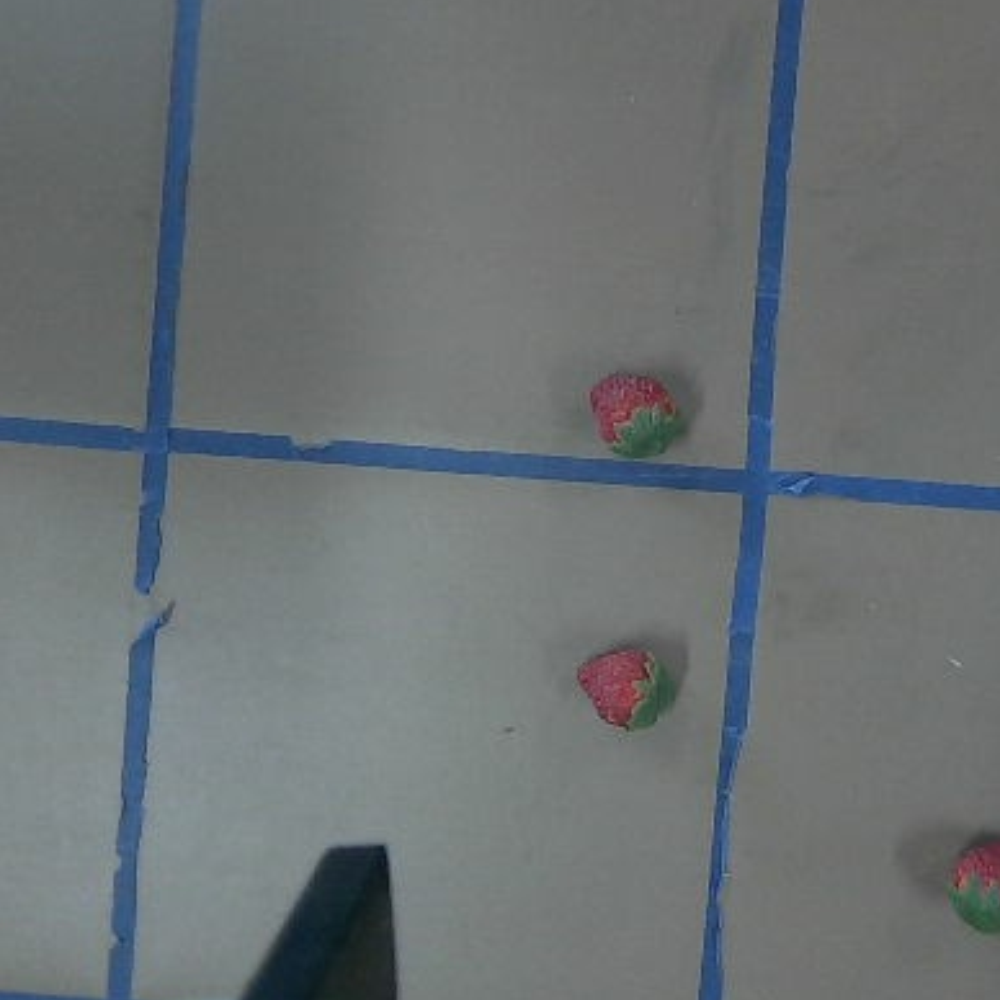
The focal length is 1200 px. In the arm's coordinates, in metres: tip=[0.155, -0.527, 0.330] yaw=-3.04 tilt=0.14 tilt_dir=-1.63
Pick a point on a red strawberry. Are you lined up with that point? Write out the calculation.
Red strawberry: at (635, 408)
Where the gripper would land: (680, 607)
Error right in the picture ≈ -0.016 m
Error up in the picture ≈ 0.080 m
Picture right, in the arm's axes = (cos(yaw), sin(yaw)) = (cos(-3.04), sin(-3.04)) = (-0.995, -0.101)
Picture up, in the arm's axes = (-sin(yaw), cos(yaw)) = (0.101, -0.995)
Move = error right × picture right + error up × picture up = -0.016 × (-0.995, -0.101) + 0.080 × (0.101, -0.995) = (0.024, -0.078) m
Goal = tip + move = (0.155, -0.527) + (0.024, -0.078) = (0.179, -0.605) m
Distance to move = √(0.024² + (-0.078)²) = 0.082 m
Lined up (within 0.02 m)? 0.082 ≥ 0.02, so no
